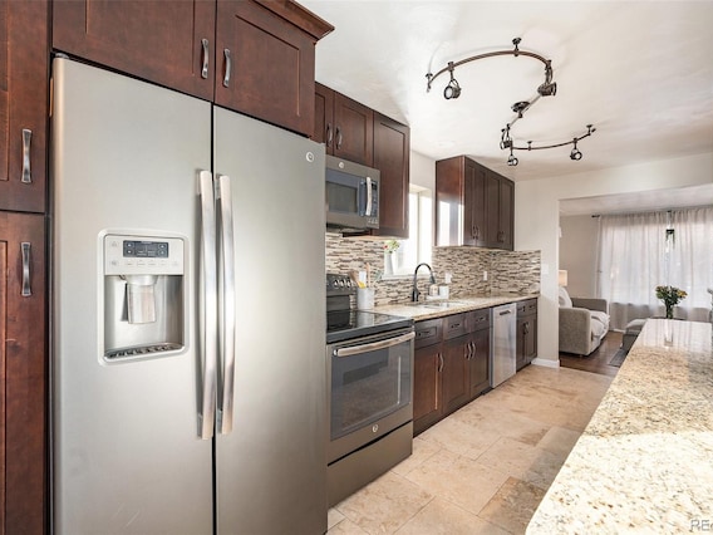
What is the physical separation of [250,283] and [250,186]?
1.19 feet

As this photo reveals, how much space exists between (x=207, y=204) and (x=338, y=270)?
1.69 metres

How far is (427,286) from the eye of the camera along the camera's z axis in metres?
3.77

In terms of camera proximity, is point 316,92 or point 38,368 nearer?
point 38,368

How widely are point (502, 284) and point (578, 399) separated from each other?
196 cm

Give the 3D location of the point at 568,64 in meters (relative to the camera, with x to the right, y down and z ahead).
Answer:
(1.24, -1.19, 2.03)

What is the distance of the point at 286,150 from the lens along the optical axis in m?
1.47

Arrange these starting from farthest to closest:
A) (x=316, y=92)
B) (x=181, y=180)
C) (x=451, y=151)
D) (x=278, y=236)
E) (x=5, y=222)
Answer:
1. (x=451, y=151)
2. (x=316, y=92)
3. (x=278, y=236)
4. (x=181, y=180)
5. (x=5, y=222)

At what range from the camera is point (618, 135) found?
10.1ft

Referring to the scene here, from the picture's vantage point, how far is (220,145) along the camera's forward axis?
1269mm

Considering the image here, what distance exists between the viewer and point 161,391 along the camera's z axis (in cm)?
113

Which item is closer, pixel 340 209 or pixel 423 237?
pixel 340 209

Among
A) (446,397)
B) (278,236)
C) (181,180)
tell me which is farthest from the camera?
(446,397)

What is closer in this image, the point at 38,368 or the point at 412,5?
the point at 38,368

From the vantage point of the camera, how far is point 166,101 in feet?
3.77

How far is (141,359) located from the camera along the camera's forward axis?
1088 millimetres

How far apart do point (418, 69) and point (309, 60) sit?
31.6 inches

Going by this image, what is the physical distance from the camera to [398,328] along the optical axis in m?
2.24

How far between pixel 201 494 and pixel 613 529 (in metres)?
1.21

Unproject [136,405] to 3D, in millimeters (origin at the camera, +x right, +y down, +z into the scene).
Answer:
(-657, 411, 1083)

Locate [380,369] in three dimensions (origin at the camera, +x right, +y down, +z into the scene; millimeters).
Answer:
(151, 618, 2135)

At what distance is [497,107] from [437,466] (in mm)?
2558

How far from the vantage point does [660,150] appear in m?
3.46
